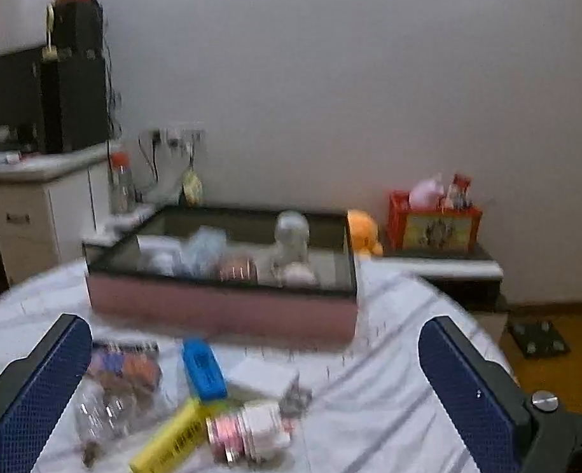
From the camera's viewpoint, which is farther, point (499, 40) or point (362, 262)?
point (499, 40)

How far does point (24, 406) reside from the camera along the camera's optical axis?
0.063 meters

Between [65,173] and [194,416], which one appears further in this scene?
[65,173]

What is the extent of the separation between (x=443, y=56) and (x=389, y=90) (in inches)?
10.22

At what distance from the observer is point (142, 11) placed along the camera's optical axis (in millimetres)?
1305

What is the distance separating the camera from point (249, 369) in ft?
0.974

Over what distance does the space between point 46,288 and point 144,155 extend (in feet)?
3.932

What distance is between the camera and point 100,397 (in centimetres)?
25.9

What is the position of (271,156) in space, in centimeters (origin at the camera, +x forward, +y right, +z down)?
(148.1, -7.4, -30.5)

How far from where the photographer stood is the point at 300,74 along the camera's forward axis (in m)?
1.365

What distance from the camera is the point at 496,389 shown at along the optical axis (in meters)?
0.075

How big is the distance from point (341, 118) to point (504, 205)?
2.546 feet

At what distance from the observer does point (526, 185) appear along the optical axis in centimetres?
143.4

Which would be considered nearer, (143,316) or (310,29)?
(143,316)

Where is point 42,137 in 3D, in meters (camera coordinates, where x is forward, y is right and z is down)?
(1.168, -0.885, -0.345)

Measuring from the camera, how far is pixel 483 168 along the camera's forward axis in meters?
1.431

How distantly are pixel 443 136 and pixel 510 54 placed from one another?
459mm

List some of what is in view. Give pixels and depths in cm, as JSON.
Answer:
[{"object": "yellow marker", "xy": [168, 444], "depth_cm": 21.8}, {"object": "white card", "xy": [264, 374], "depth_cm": 29.3}, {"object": "pink-sided box", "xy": [222, 307], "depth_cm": 36.6}, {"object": "monitor", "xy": [6, 97], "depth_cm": 129.4}, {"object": "blue rectangular case", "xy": [205, 369], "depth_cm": 28.4}, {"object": "desk", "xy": [19, 180], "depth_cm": 101.5}]
